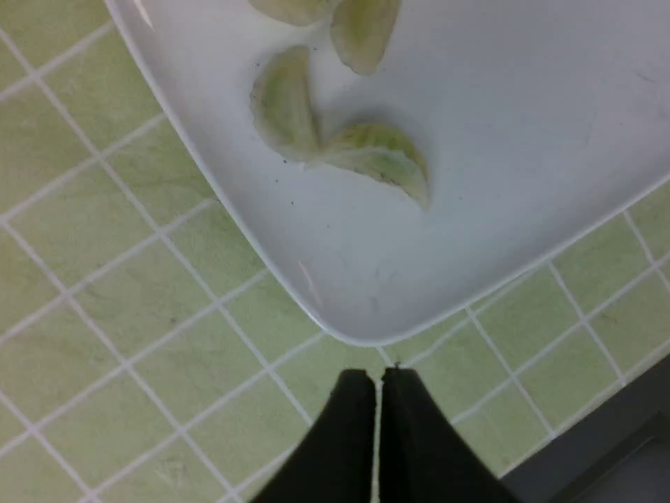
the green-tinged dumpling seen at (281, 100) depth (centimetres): 26.2
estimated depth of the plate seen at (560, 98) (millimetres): 301
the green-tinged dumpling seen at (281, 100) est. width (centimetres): 2.4
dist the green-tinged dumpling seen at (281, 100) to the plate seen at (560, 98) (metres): 0.134
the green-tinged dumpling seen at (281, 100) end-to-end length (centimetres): 4.3
